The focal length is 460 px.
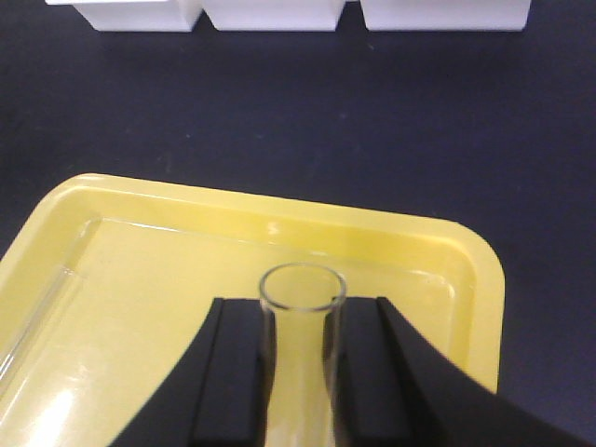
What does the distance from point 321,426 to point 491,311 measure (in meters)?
0.112

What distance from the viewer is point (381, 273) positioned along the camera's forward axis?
27.6cm

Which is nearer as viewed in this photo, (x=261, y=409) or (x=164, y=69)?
(x=261, y=409)

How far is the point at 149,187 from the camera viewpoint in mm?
330

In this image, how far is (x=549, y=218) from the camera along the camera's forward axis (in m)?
0.278

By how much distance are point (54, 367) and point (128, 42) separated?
1.120ft

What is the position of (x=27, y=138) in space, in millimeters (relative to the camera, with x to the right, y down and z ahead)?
(-262, -69, 450)

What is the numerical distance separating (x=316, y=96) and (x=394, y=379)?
320 millimetres

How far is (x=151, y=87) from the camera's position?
1.461 ft

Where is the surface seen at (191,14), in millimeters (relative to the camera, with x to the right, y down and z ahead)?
(-106, -195, 463)

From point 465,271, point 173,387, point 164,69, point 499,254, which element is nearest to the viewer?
point 173,387

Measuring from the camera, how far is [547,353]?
0.782 ft

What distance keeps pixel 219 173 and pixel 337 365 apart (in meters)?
0.281

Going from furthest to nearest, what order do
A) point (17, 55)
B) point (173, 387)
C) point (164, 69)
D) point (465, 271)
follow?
point (17, 55) → point (164, 69) → point (465, 271) → point (173, 387)

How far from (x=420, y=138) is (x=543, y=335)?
15.4cm

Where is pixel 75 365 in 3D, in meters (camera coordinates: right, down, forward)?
(-0.146, 0.103, 0.307)

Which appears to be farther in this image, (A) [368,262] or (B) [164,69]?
(B) [164,69]

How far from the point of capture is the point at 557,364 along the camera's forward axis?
235 millimetres

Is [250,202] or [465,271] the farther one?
[250,202]

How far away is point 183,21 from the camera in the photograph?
0.470m

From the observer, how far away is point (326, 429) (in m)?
0.177

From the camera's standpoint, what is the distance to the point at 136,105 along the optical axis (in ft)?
1.430

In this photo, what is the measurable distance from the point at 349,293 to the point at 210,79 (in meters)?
0.253
